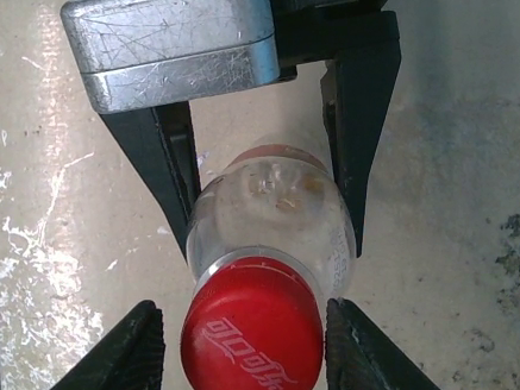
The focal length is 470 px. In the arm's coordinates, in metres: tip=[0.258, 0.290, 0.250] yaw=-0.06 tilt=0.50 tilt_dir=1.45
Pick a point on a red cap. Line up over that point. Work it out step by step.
Red cap: at (251, 350)
Spot straight below the gripper: (240, 314)
Error right in the picture: about 0.002 m
Error up in the picture: about -0.008 m
Picture right, in the arm's axes = (cos(yaw), sin(yaw)) = (cos(-0.06), sin(-0.06)) = (0.998, -0.060)
Picture up, in the arm's axes = (-sin(yaw), cos(yaw)) = (0.060, 0.998)
Move = error right * picture right + error up * picture up = 0.002 * (0.998, -0.060) + (-0.008) * (0.060, 0.998) = (0.002, -0.008) m
New position = tip + move = (0.258, 0.290) + (0.002, -0.008) = (0.260, 0.282) m
Length of the move = sqrt(0.002^2 + (-0.008)^2) = 0.008 m
Lined up to begin with (within 0.02 m)? 0.008 < 0.02, so yes
